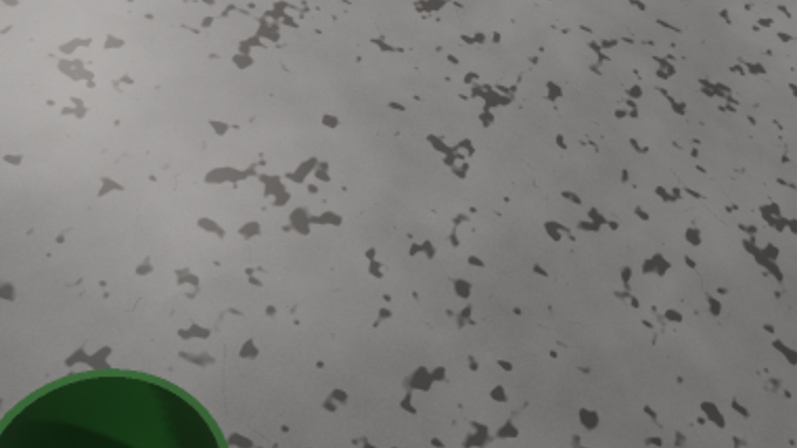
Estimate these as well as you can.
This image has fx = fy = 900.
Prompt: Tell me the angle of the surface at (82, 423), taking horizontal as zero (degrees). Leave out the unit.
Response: 77

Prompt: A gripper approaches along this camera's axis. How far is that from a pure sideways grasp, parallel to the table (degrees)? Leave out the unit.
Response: 50

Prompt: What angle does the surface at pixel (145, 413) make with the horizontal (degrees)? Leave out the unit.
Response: 82

